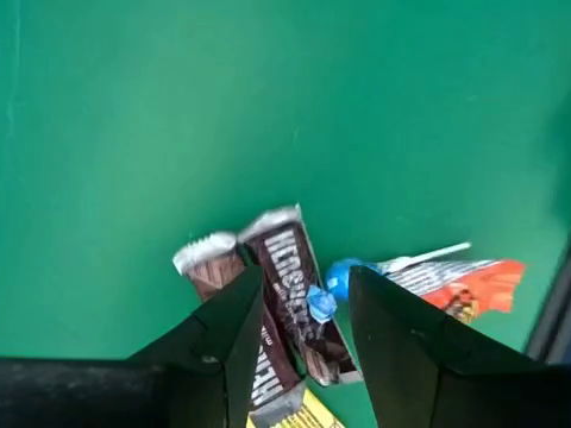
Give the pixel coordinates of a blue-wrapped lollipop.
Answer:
(343,279)

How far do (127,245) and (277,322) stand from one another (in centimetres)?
7.7

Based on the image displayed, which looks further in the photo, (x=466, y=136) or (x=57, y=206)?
(x=466, y=136)

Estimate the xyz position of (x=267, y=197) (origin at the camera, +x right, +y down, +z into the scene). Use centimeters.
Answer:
(-0.9, -0.8, 18.4)

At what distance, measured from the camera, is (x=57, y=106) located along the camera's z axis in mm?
167

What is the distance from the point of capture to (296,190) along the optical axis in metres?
0.19

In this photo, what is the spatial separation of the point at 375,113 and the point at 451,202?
6.0 centimetres

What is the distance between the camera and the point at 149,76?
0.17 metres

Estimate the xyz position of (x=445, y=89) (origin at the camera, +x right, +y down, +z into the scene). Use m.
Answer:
(0.080, -0.063, 0.201)

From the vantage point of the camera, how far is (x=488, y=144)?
0.20m

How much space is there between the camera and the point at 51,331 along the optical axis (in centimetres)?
16.6

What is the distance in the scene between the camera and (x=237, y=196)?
182 mm

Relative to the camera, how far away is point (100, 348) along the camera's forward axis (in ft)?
0.56

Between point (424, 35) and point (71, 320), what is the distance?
219 mm

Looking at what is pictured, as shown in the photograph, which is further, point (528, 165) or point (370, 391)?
point (528, 165)

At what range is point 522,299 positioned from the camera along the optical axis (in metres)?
0.21

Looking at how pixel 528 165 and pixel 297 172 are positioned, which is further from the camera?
pixel 528 165

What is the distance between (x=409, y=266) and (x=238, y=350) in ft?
0.46
